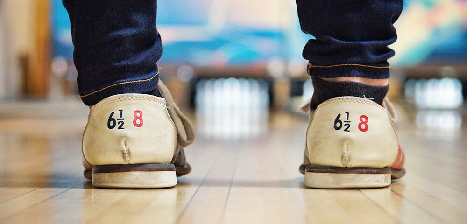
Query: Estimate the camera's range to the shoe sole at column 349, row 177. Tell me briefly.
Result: About 24.4 inches from the camera.
